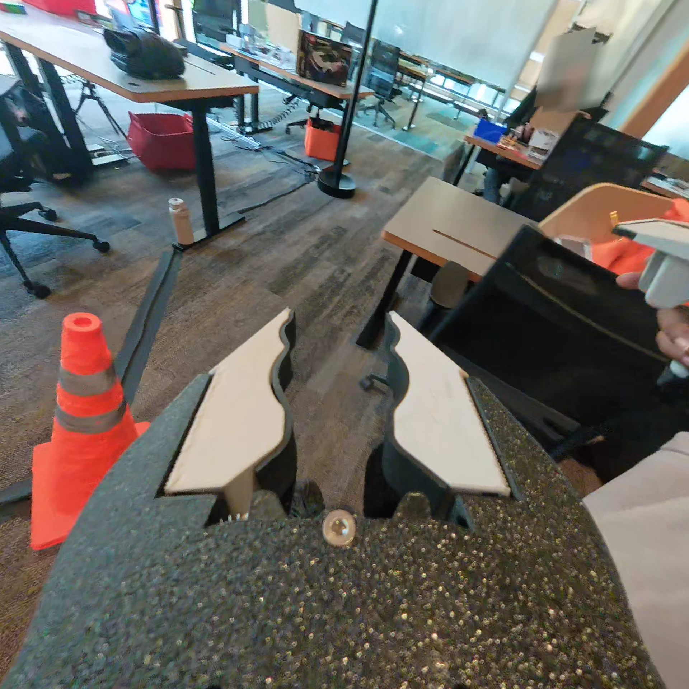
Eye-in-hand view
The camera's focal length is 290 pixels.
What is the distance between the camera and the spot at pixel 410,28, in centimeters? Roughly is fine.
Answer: Seen from the camera, the spot at pixel 410,28 lies at a depth of 358 cm.
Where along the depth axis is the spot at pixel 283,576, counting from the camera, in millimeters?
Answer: Along the camera's viewing axis, the spot at pixel 283,576 is 46 mm out.
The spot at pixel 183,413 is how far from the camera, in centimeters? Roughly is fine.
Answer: The z-distance from the camera to the spot at pixel 183,413 is 8 cm.
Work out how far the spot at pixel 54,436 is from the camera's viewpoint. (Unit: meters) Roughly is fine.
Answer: The spot at pixel 54,436 lies at roughly 0.64 m from the camera.
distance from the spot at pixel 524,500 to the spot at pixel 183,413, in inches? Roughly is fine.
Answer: The spot at pixel 524,500 and the spot at pixel 183,413 sit about 3 in from each other.
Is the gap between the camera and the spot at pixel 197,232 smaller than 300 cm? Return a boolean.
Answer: true
